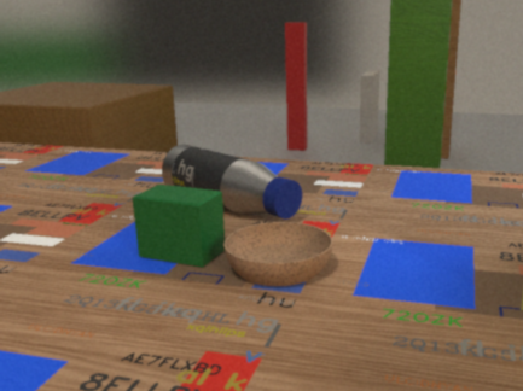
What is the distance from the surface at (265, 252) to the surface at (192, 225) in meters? 0.052
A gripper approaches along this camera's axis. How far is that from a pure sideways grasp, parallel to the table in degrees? 18
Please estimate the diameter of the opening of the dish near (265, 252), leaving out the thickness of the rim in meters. 0.066
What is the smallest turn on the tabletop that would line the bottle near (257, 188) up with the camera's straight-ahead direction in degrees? 43
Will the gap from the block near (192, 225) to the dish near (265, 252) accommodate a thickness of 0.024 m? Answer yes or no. no
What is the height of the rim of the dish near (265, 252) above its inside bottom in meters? 0.014
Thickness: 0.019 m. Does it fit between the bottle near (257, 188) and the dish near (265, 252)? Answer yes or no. yes
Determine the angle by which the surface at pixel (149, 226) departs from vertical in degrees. 0
